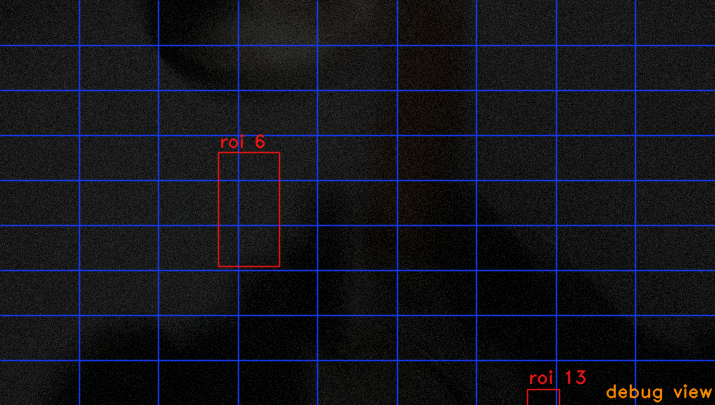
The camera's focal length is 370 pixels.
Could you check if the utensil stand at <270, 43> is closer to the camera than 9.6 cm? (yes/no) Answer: no
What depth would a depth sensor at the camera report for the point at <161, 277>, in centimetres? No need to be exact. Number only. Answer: 15
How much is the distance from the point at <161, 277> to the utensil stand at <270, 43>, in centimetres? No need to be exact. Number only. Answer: 11
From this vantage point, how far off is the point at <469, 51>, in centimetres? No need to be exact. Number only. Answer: 14
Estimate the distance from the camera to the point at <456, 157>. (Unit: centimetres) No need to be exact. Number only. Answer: 13
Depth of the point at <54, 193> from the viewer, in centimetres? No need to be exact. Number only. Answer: 17
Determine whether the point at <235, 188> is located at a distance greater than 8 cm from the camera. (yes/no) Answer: yes
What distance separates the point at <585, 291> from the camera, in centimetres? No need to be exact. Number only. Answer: 6
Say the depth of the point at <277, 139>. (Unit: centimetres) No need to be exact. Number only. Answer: 15
